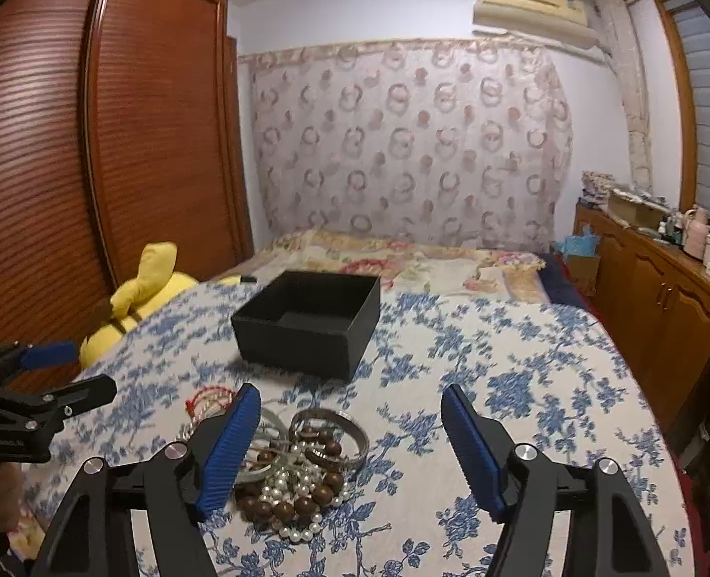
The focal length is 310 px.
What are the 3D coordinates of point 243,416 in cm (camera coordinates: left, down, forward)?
(3.7, 4.2, 9.2)

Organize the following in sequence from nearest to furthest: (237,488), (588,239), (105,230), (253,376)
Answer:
1. (237,488)
2. (253,376)
3. (105,230)
4. (588,239)

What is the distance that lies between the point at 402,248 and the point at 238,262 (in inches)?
31.68

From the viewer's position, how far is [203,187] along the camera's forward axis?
1147 mm

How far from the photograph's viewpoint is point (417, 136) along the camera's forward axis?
74.21 inches

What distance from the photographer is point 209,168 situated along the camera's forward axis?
116.8 centimetres

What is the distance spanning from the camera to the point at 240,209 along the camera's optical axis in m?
1.407

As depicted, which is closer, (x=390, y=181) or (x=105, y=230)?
(x=105, y=230)

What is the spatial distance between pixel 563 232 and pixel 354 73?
72.98 inches

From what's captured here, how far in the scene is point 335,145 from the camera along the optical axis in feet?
6.664

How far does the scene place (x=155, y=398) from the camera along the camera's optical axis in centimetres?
26.3

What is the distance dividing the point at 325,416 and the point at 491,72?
7.337ft

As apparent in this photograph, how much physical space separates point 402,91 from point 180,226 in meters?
1.641

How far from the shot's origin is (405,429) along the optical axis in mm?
229

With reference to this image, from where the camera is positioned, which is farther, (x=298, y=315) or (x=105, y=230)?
(x=105, y=230)

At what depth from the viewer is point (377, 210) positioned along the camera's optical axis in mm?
2167

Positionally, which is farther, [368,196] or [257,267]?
[368,196]

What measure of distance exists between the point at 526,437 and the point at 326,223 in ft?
7.258

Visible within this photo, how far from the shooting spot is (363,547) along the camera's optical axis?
0.140 metres

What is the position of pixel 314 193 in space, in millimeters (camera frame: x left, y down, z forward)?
(301, -709, 2220)

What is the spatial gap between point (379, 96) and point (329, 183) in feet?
2.429

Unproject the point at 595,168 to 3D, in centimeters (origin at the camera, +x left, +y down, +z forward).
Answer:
(-171.5, -90.3, 159.1)

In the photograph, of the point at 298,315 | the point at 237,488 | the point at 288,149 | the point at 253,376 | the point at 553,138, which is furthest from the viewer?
the point at 288,149
